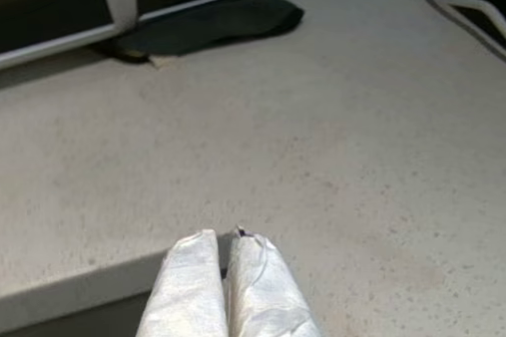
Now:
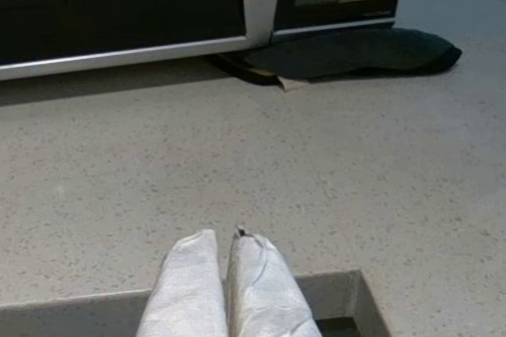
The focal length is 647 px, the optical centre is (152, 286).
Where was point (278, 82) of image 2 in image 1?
[150, 60]
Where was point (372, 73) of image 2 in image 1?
[231, 39]
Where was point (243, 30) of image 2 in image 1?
[110, 19]
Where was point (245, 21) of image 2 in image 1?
[110, 11]
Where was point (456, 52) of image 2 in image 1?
[299, 12]
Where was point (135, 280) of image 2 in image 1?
[53, 270]
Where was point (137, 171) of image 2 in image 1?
[39, 167]
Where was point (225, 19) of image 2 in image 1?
[92, 12]
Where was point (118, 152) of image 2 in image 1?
[19, 150]
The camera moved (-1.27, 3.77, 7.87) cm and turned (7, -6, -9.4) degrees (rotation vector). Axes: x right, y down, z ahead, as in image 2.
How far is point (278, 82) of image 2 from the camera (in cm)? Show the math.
Same point in image 1: (150, 60)
Lens distortion: small
With the camera's turn undone = (150, 60) rotated by (-7, 6, 9.4) degrees = (246, 152)
Disparity in y = 152 - 82 = 70 px
Pixels from centre = 152 - 286 = -134 px
Depth = (focal length * move down - pixels from centre * move ahead) / disparity = (647 * 3.77 - (-134) * 7.87) / 70 = (2439.19 - (-1054.58)) / 70 = 3493.77 / 70 = 49.9 cm
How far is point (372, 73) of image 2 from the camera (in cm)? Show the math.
Same point in image 1: (231, 39)
Lens distortion: small
With the camera's turn undone = (231, 39) rotated by (-7, 6, 9.4) degrees = (329, 143)
Disparity in y = 143 - 73 = 70 px
Pixels from centre = 143 - 286 = -143 px
Depth = (focal length * move down - pixels from centre * move ahead) / disparity = (647 * 3.77 - (-143) * 7.87) / 70 = (2439.19 - (-1125.41)) / 70 = 3564.6 / 70 = 50.9 cm
